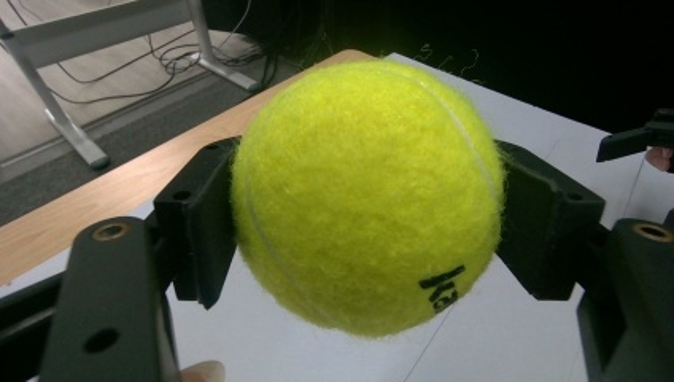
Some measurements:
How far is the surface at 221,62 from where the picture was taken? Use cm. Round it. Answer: I'd estimate 194 cm.
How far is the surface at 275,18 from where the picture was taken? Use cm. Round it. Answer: I'd estimate 171 cm.
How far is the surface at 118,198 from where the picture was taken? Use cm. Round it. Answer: I'd estimate 39 cm.
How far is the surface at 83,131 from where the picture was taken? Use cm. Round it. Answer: I'd estimate 143 cm.
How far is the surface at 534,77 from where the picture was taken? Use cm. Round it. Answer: I'd estimate 102 cm.
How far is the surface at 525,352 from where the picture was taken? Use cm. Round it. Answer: I'd estimate 27 cm.
